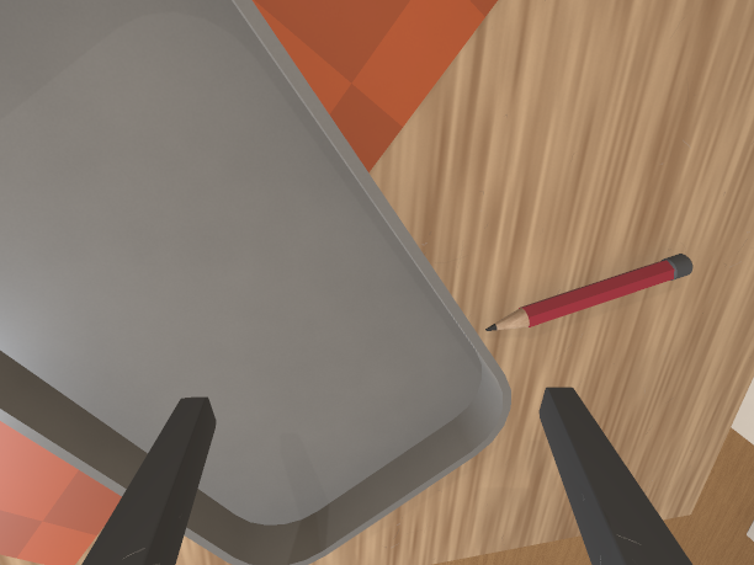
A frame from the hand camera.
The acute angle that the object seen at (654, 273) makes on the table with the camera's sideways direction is 13°.
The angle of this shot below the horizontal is 62°.
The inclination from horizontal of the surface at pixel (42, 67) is 0°.
